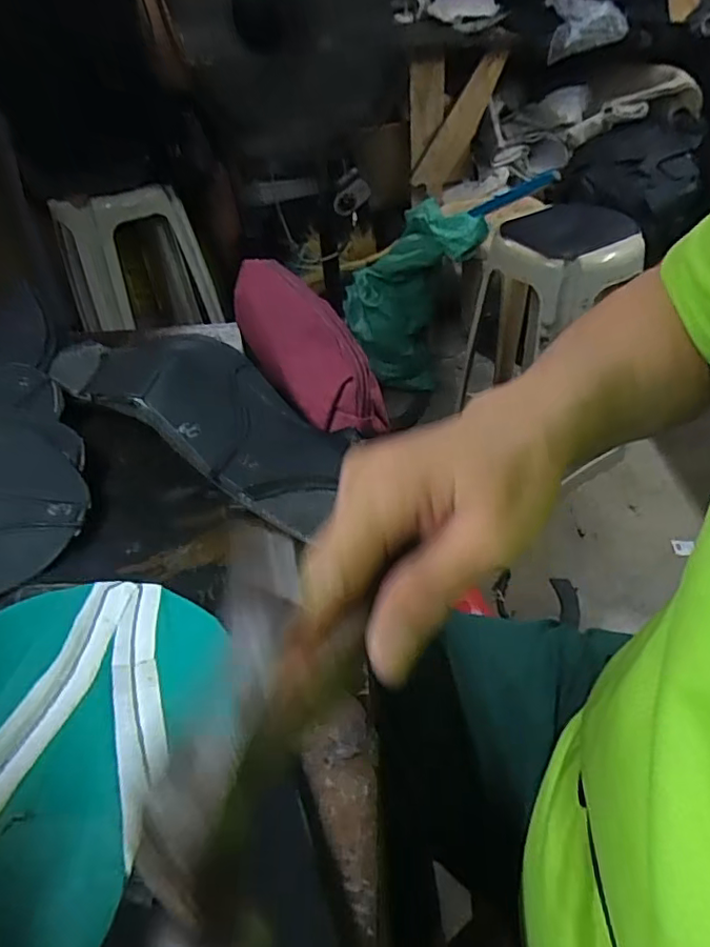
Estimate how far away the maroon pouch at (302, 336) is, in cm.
49.9
